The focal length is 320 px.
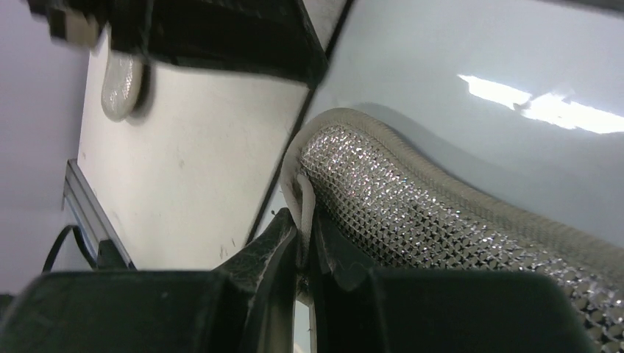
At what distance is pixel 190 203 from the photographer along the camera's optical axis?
245 mm

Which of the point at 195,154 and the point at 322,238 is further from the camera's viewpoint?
the point at 195,154

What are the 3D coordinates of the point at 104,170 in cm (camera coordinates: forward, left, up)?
(37.9, 24.6, 0.7)

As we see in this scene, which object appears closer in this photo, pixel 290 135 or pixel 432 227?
pixel 432 227

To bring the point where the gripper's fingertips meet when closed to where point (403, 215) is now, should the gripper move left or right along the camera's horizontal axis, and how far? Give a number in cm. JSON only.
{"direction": "right", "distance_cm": 3.8}

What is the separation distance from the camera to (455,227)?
0.353ft

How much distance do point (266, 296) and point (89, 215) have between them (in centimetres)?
45.5

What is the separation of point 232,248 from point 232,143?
0.07 meters

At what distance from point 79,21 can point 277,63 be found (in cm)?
6.8

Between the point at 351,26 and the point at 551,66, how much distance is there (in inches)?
3.24

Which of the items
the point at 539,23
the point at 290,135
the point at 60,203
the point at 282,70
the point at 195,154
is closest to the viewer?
the point at 539,23

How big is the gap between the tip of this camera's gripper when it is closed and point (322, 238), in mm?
47

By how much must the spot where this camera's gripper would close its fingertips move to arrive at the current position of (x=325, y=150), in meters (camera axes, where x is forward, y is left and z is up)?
(-0.014, -0.010, 0.029)

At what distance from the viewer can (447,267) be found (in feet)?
0.35

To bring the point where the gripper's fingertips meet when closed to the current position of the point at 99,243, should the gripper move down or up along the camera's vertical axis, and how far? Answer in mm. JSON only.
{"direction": "down", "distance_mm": 63}

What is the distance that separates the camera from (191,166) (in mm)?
243

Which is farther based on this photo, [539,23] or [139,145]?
[139,145]

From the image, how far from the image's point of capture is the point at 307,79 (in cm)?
14.2

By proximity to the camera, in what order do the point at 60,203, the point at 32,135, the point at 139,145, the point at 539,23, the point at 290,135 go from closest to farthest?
the point at 539,23, the point at 290,135, the point at 139,145, the point at 32,135, the point at 60,203

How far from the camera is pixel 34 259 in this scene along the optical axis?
514 mm

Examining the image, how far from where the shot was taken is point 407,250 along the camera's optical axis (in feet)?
0.38

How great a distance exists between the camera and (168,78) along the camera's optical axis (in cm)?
26.7

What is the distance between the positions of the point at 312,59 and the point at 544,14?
0.08 meters

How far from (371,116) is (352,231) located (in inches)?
1.97

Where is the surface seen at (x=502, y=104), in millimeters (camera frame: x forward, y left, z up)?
(106, -65, 24)

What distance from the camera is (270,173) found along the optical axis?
185 mm

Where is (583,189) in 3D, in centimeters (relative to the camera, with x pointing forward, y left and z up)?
(9.3, -8.0, -0.4)
